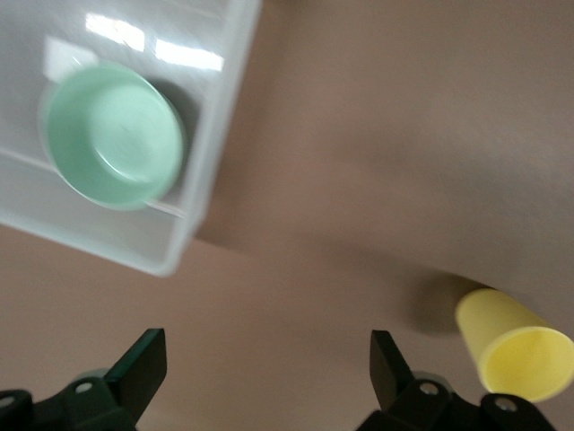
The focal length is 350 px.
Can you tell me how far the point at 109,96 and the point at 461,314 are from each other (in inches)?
16.20

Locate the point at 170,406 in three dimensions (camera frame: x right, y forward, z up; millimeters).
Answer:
(-153, 444, -240)

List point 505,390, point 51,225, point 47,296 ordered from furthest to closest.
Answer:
point 47,296
point 505,390
point 51,225

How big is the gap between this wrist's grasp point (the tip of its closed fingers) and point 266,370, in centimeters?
27.8

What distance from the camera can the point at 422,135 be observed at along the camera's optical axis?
318mm

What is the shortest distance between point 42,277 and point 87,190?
156 mm

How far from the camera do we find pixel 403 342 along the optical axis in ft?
1.28

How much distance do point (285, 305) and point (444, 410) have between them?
0.971ft

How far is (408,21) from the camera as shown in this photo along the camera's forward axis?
11.45 inches

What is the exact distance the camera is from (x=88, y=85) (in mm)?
312

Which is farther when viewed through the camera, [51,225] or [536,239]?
[536,239]

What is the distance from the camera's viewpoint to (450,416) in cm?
9.7

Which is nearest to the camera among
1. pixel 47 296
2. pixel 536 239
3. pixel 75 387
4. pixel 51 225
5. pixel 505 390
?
pixel 75 387

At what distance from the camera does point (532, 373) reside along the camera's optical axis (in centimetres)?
31.7

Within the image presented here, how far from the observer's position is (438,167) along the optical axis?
32.7cm

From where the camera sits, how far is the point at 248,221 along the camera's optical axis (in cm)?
35.7

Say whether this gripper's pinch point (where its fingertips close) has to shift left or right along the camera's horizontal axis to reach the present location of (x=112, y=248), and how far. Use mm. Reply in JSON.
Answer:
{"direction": "left", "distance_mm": 132}

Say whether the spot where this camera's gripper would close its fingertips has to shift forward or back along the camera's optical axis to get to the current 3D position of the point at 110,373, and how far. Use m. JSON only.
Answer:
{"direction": "back", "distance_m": 0.047}

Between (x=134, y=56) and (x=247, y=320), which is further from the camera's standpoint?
(x=247, y=320)

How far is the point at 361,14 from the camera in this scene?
29.1 cm

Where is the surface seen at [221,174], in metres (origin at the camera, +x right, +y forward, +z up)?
(-0.068, 0.344, 0.044)

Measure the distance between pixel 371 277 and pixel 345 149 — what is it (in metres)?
0.14

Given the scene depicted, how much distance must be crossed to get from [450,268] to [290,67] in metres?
0.25

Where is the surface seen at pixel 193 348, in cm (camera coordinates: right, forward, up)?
(-11.5, 41.3, -15.4)

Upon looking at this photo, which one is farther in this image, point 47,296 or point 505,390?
point 47,296

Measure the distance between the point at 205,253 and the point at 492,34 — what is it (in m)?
0.33

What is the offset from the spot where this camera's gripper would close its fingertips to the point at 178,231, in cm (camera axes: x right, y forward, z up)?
(-7.4, 9.7, 5.3)
